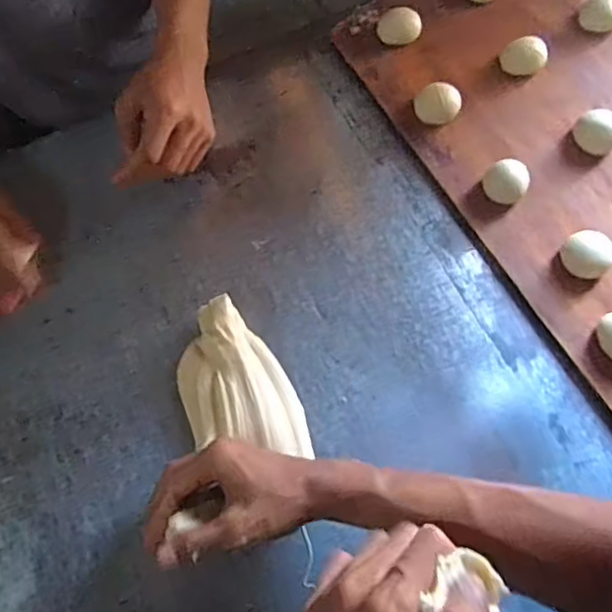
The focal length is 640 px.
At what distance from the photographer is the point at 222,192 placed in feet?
2.06

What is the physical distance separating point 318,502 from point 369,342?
166 mm

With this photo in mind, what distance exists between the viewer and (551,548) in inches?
15.78

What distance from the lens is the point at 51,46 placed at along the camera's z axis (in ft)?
1.92

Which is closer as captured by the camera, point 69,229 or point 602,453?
point 602,453

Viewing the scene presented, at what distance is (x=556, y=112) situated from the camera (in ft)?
2.10

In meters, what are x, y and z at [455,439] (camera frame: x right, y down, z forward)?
(0.128, 0.112, 0.554)

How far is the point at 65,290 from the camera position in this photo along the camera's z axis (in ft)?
1.97

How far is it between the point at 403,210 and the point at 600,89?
0.25 meters

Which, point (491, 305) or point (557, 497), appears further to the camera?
point (491, 305)

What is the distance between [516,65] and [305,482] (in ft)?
1.54

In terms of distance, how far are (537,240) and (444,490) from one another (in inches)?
10.78

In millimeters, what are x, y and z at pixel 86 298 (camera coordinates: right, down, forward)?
(-205, -9, 599)

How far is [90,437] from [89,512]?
60 mm

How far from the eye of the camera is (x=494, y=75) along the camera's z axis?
651 mm

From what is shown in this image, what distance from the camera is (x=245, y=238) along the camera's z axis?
615 mm

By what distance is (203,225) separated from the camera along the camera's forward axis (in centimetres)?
62.0

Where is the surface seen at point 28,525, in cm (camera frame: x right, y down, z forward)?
(-22.6, 17.7, 53.4)

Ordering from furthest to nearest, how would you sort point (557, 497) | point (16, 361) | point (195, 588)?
point (16, 361), point (195, 588), point (557, 497)

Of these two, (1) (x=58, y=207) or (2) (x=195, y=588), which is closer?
(2) (x=195, y=588)

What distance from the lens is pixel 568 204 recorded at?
24.01 inches

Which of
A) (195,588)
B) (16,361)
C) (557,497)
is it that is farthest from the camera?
(16,361)

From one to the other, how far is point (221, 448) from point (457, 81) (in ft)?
1.44
